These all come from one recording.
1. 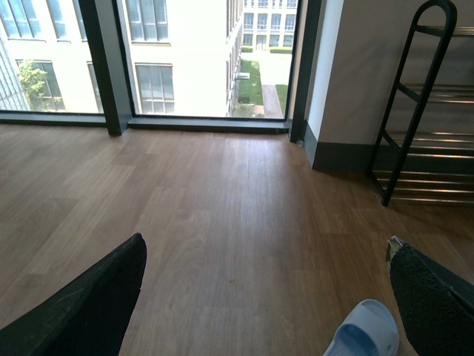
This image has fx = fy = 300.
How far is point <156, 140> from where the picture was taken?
139 cm
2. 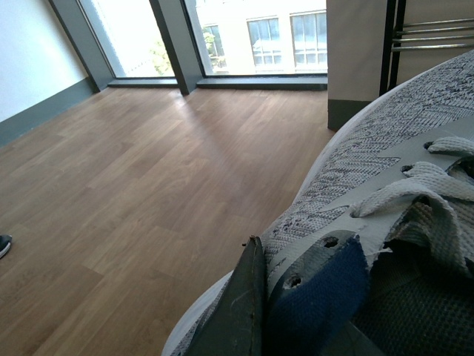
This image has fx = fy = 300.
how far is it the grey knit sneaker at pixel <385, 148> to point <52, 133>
205 cm
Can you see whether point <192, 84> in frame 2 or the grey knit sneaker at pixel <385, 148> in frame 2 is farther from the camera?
point <192, 84> in frame 2
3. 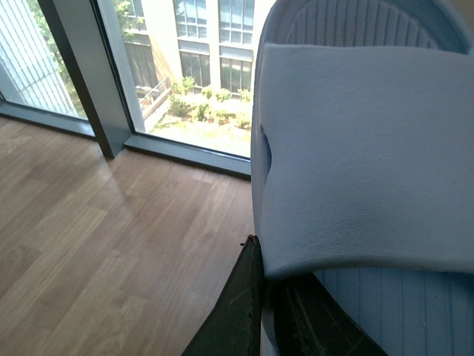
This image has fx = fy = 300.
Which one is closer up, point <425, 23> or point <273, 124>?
point <273, 124>
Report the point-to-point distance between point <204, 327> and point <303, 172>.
5 cm
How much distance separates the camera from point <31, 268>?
86 cm
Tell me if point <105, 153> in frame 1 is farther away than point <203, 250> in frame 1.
yes
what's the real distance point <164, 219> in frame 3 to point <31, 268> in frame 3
40 cm
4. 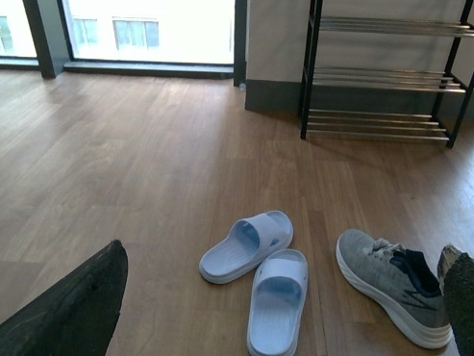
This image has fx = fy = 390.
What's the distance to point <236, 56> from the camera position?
162 cm
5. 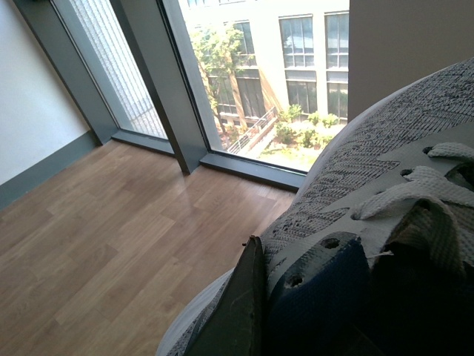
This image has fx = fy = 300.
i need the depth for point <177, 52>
129 cm
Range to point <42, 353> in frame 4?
7 cm
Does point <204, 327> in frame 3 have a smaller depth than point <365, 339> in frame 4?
yes
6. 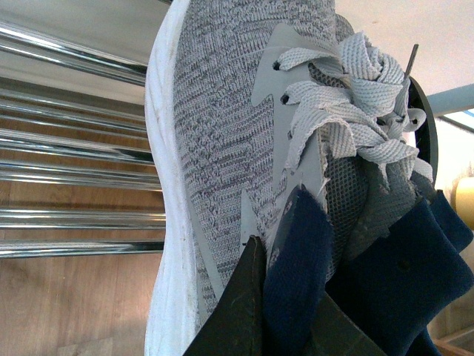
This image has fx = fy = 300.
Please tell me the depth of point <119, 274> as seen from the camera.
66 cm
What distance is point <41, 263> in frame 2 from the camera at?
91 cm
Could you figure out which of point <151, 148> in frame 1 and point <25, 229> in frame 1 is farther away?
point <151, 148> in frame 1
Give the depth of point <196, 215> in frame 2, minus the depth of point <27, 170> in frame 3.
-26 cm
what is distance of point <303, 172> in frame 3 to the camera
8 cm
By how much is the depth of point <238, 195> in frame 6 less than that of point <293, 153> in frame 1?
116 cm
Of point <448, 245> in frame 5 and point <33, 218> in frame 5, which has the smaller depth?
point <448, 245> in frame 5
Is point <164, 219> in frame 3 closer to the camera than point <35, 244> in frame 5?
yes
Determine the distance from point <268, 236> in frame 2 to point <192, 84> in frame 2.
165 cm
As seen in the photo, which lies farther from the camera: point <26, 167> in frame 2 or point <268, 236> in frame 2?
point <26, 167> in frame 2
